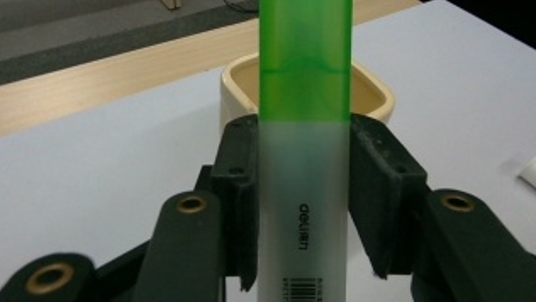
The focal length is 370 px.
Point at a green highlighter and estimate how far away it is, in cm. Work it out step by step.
Position in the image: (304, 4)
Endpoints: (261, 142), (349, 142)
Size in pixels = 349 - 261 = 88 px
Real size ≈ 2.1 cm
Distance = focal length · real size / size in pixels = 370 · 2.1 / 88 = 8.8 cm
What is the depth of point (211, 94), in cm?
37.0
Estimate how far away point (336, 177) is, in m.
0.086
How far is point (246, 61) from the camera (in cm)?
22.7
